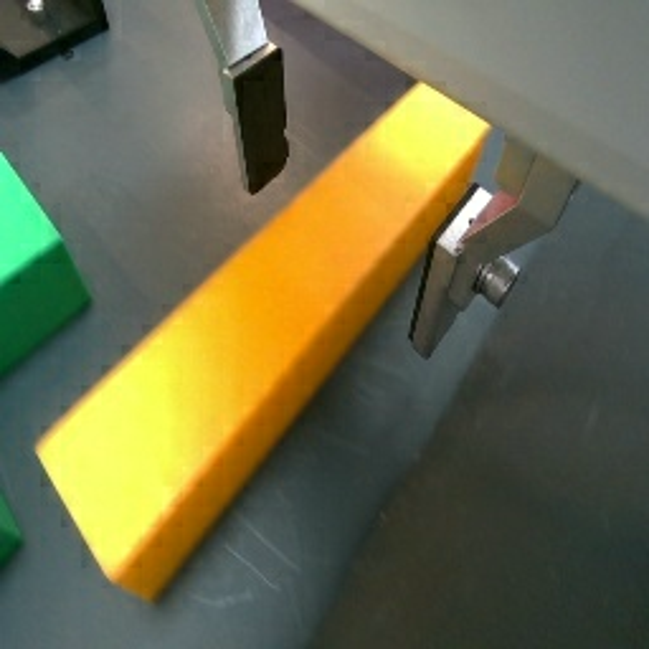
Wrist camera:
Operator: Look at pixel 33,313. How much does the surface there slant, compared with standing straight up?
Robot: 1°
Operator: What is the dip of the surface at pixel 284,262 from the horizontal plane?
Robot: 0°
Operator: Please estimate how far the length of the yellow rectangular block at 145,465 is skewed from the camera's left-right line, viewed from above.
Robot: 48°
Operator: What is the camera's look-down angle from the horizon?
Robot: 57°
